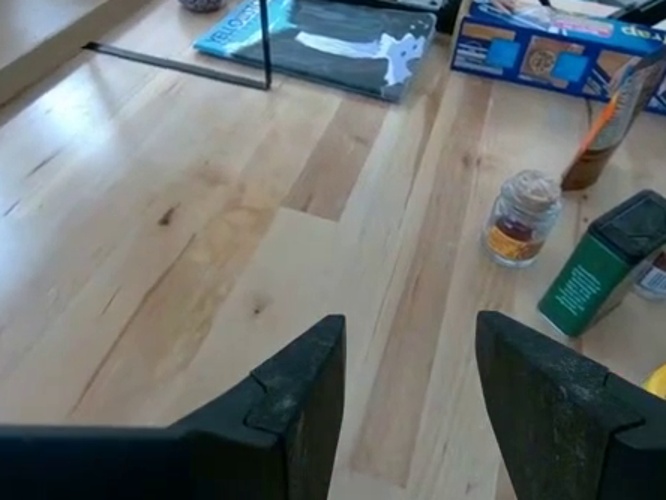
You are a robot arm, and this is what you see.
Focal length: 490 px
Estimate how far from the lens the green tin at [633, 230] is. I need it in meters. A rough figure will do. That's 0.26 meters.
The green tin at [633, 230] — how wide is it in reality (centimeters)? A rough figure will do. Around 3 centimeters across.
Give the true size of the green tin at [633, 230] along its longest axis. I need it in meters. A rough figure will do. 0.10 meters.
